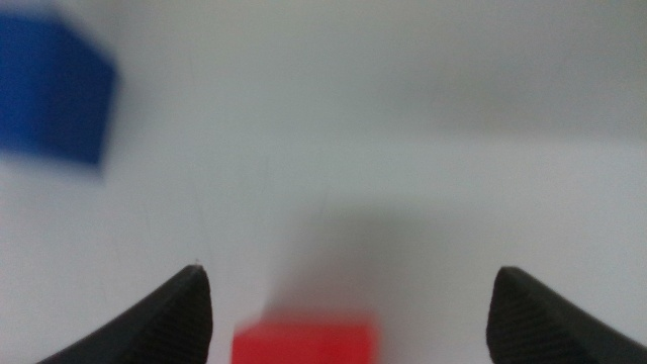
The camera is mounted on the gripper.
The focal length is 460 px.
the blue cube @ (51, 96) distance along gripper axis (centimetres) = 6.7
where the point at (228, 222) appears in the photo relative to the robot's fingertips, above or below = above
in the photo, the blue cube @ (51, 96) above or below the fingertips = above
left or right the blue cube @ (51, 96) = left
